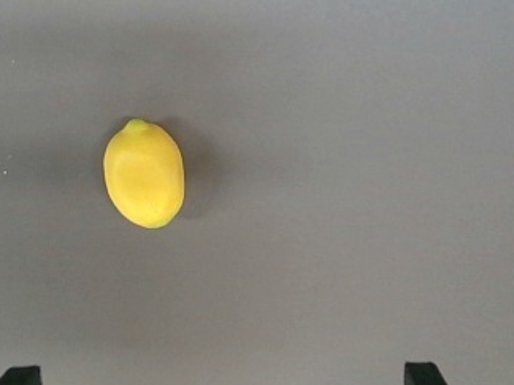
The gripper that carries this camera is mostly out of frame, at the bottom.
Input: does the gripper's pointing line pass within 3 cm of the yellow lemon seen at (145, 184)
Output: nope
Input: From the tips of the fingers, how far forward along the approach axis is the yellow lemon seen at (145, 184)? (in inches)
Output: approximately 12.4 in
